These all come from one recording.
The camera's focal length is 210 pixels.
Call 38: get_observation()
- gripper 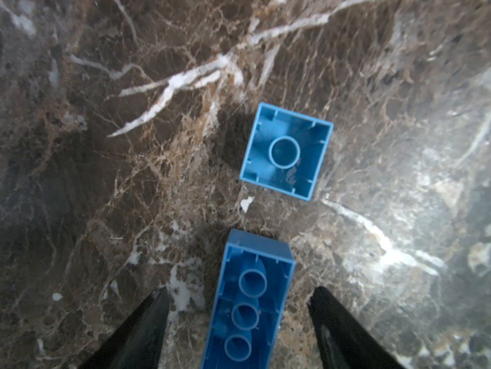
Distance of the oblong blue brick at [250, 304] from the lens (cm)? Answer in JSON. {"answer_cm": 10}
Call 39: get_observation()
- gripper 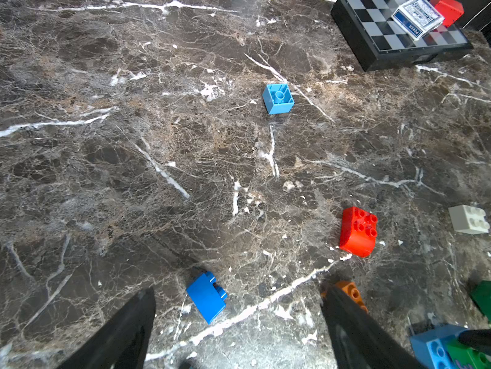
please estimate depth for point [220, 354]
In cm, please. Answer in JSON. {"answer_cm": 19}
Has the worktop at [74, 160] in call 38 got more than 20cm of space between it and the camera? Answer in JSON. {"answer": false}
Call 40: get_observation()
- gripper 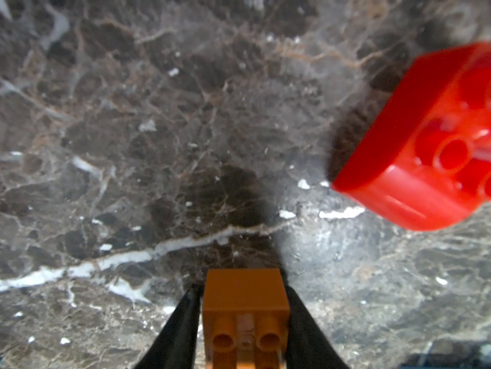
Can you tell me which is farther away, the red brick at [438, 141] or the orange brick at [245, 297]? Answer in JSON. {"answer": "orange brick"}
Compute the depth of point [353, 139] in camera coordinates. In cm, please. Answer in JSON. {"answer_cm": 8}
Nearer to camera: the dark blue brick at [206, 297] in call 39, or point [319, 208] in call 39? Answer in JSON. {"answer": "dark blue brick at [206, 297] in call 39"}
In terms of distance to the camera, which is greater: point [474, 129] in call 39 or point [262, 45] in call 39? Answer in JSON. {"answer": "point [474, 129] in call 39"}
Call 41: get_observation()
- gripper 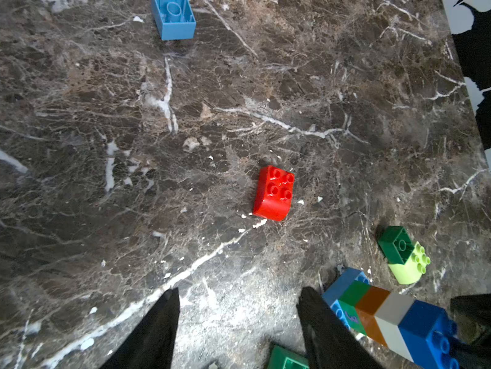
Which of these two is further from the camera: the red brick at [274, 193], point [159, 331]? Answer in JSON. {"answer": "red brick at [274, 193]"}
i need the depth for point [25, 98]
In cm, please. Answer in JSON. {"answer_cm": 15}
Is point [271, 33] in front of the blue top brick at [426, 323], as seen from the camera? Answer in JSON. {"answer": false}
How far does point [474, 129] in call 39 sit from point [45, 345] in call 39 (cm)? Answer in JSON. {"answer_cm": 67}
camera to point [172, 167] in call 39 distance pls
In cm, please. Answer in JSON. {"answer_cm": 23}
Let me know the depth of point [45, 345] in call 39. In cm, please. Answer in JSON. {"answer_cm": 16}
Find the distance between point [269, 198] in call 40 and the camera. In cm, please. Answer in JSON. {"answer_cm": 8}
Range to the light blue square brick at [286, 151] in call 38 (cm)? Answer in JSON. {"answer_cm": 10}
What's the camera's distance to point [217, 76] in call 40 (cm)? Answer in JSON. {"answer_cm": 7}
